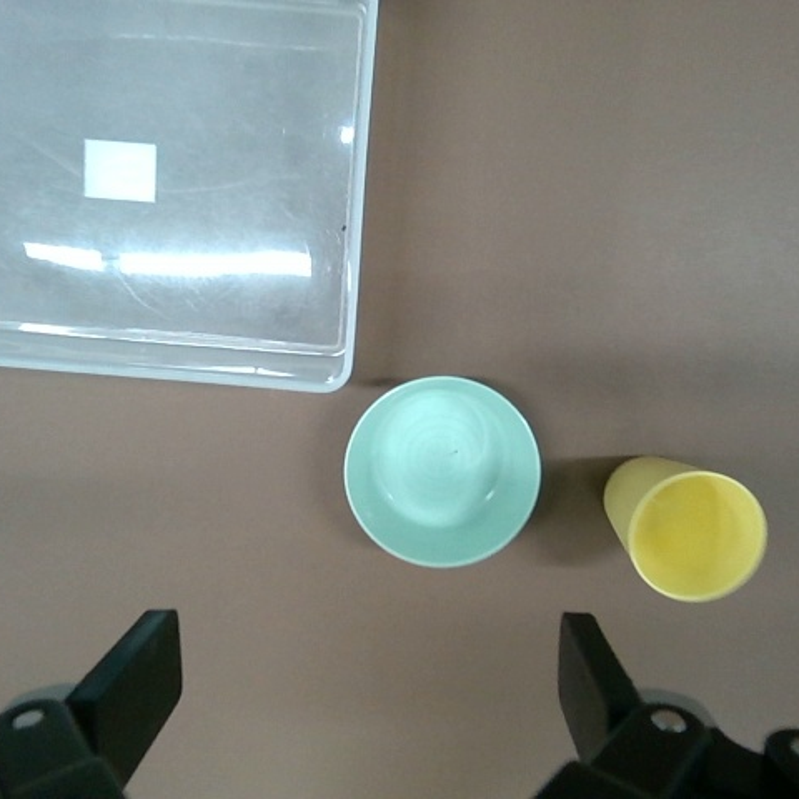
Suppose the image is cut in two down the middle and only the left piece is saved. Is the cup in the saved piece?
No

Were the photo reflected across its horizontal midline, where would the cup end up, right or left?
Right

